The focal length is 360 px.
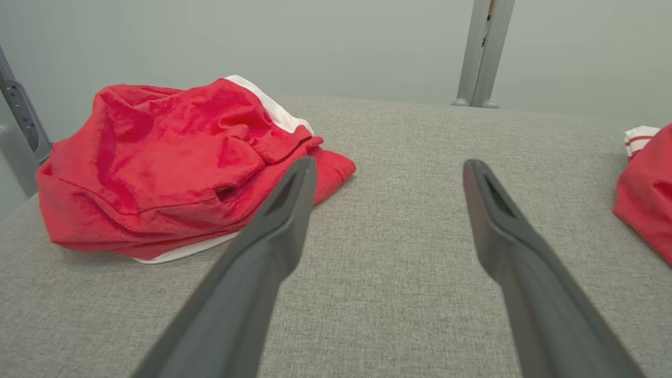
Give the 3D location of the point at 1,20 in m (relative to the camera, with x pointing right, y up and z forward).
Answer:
(-0.673, 0.337, 0.721)

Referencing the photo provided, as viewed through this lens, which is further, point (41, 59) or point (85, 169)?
point (41, 59)

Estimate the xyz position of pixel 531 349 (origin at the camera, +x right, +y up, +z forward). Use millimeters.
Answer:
(35, -29, 63)

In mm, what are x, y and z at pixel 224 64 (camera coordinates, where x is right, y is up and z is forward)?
(-229, 257, 735)

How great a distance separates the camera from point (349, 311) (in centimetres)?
20.8

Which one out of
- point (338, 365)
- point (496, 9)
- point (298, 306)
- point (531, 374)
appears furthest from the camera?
point (496, 9)

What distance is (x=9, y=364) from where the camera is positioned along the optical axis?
0.199 metres

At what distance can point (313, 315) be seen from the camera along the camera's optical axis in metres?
0.207

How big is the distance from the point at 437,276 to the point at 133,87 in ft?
0.906

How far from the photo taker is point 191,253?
0.243 m

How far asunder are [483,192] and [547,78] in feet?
2.428

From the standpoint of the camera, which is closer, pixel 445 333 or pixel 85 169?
pixel 445 333

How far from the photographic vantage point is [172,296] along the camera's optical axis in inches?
8.76

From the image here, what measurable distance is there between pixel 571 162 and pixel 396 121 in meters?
0.178

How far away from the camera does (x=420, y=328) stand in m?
0.198

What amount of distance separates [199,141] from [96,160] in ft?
0.239

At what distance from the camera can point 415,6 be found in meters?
0.619

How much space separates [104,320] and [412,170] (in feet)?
0.751

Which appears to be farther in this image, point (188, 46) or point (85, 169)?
point (188, 46)

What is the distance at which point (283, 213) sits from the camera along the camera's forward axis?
0.085 metres

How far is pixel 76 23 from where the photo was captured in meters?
0.711

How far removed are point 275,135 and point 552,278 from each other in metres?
0.285

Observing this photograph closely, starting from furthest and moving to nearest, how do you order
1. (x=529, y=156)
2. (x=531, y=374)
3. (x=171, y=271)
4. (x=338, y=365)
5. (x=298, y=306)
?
(x=529, y=156), (x=171, y=271), (x=298, y=306), (x=338, y=365), (x=531, y=374)
